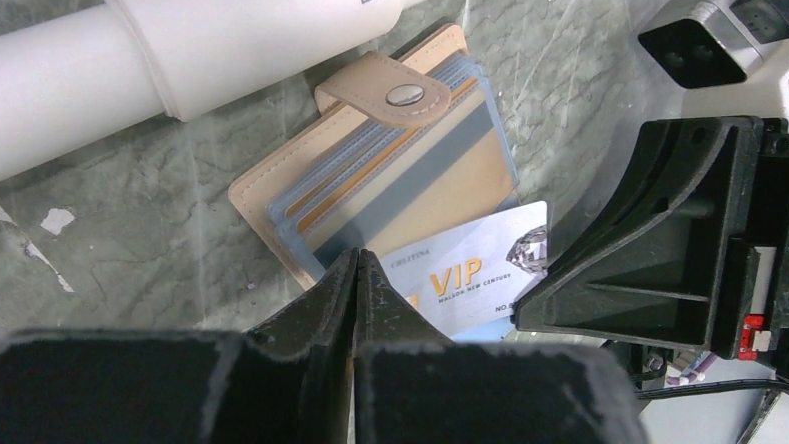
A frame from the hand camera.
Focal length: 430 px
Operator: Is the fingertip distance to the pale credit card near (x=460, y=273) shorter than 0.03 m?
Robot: No
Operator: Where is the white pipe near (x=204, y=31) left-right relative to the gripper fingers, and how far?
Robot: Approximately 3.1 cm left.
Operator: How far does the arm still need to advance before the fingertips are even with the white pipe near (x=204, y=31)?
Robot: Around 0.7 cm forward.
